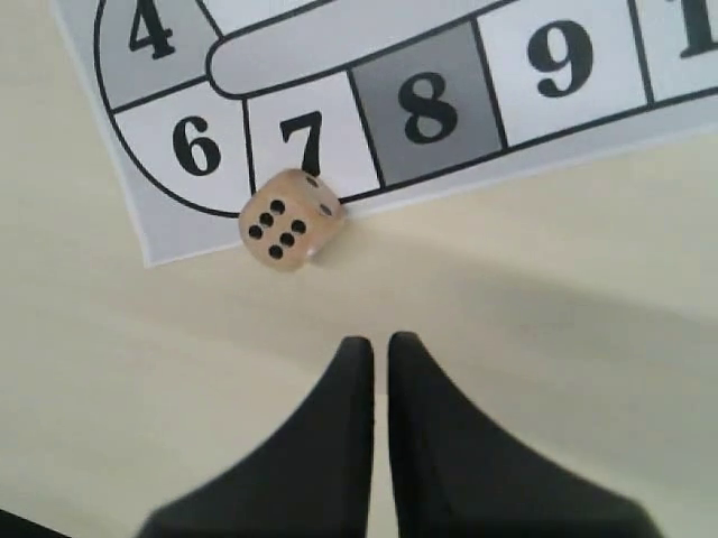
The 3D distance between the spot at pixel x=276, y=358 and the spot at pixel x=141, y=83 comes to 0.13 m.
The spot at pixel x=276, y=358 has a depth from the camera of 0.24 m.
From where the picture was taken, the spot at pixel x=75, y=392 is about 0.27 m away.
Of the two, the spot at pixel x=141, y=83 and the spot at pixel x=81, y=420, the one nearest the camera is the spot at pixel x=141, y=83.
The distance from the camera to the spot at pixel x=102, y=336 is 0.26 m.
